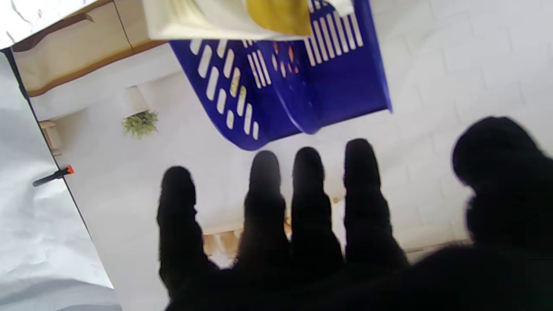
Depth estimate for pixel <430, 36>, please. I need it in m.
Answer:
0.427
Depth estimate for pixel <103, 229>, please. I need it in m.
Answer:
0.613
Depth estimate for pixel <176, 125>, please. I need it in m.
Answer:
0.552
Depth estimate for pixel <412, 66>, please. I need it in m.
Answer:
0.444
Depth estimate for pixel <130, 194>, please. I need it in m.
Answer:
0.583
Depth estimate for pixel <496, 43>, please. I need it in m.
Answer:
0.396
